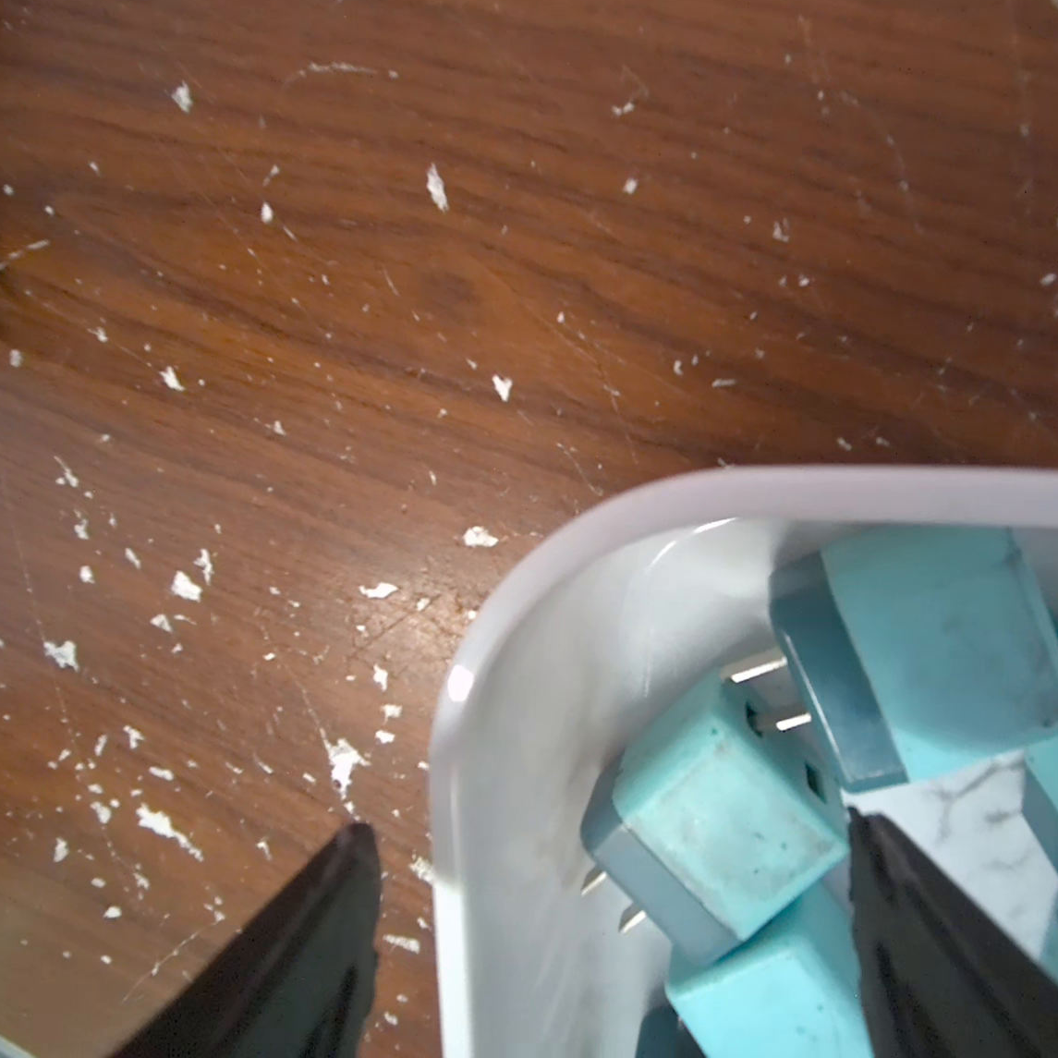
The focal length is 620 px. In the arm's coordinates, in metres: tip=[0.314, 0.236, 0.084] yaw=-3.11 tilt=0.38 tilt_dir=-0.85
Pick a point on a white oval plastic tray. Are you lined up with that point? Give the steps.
White oval plastic tray: at (649, 616)
Where the gripper would land: (642, 682)
Offset right in the picture ≈ 0.002 m
Offset up in the picture ≈ 0.017 m
Picture right, in the arm's axes = (cos(yaw), sin(yaw)) = (cos(-3.11), sin(-3.11)) = (-1.000, -0.032)
Picture up, in the arm's axes = (-sin(yaw), cos(yaw)) = (0.032, -1.000)
Move = offset right × picture right + offset up × picture up = 0.002 × (-1.000, -0.032) + 0.017 × (0.032, -1.000) = (-0.001, -0.017) m
Target = tip + move = (0.314, 0.236) + (-0.001, -0.017) = (0.313, 0.219) m
Distance to move = √((-0.001)² + (-0.017)²) = 0.017 m
Lined up (within 0.02 m)? 0.017 < 0.02, so yes
